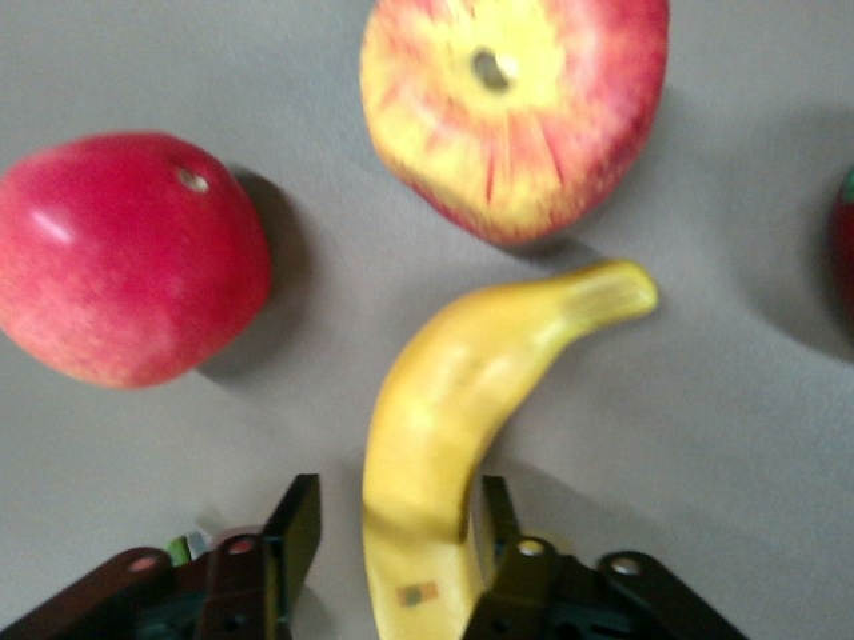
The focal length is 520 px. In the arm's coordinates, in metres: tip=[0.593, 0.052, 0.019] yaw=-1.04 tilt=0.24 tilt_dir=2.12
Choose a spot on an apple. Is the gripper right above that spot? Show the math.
Apple: at (135, 254)
Spot straight below the gripper: (398, 521)
Gap right in the picture ≈ -0.056 m
Gap up in the picture ≈ 0.084 m
Picture right, in the arm's axes = (cos(yaw), sin(yaw)) = (cos(-1.04), sin(-1.04)) = (0.506, -0.862)
Picture up, in the arm's axes = (-sin(yaw), cos(yaw)) = (0.862, 0.506)
Move = gap right * picture right + gap up * picture up = -0.056 * (0.506, -0.862) + 0.084 * (0.862, 0.506) = (0.044, 0.091) m
Target = tip + move = (0.593, 0.052) + (0.044, 0.091) = (0.637, 0.143) m
Length of the move = sqrt(0.044^2 + 0.091^2) = 0.101 m
Lined up (within 0.02 m)? 0.101 >= 0.02, so no
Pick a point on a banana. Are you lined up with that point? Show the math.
Banana: at (475, 360)
Spot straight below the gripper: (398, 521)
Gap right in the picture ≈ 0.027 m
Gap up in the picture ≈ 0.054 m
Picture right, in the arm's axes = (cos(yaw), sin(yaw)) = (cos(-1.04), sin(-1.04)) = (0.506, -0.862)
Picture up, in the arm's axes = (-sin(yaw), cos(yaw)) = (0.862, 0.506)
Move = gap right * picture right + gap up * picture up = 0.027 * (0.506, -0.862) + 0.054 * (0.862, 0.506) = (0.060, 0.004) m
Target = tip + move = (0.593, 0.052) + (0.060, 0.004) = (0.653, 0.056) m
Length of the move = sqrt(0.060^2 + 0.004^2) = 0.060 m
Lined up (within 0.02 m)? 0.060 >= 0.02, so no
